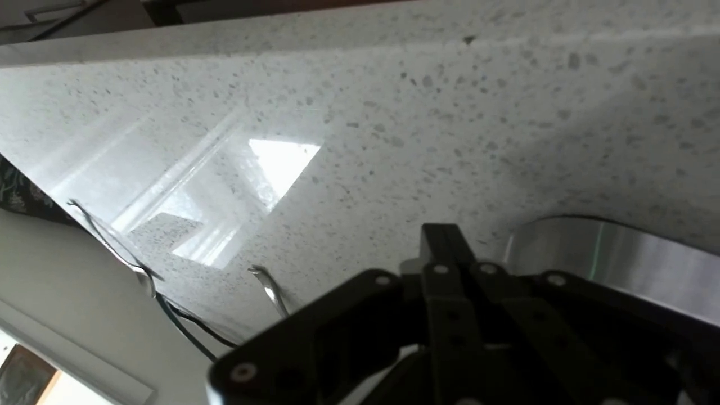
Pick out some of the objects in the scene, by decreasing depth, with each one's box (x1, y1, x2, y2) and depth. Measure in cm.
silver metal utensil: [68, 199, 162, 298], 58.8 cm
silver metal utensil: [248, 265, 289, 318], 39.2 cm

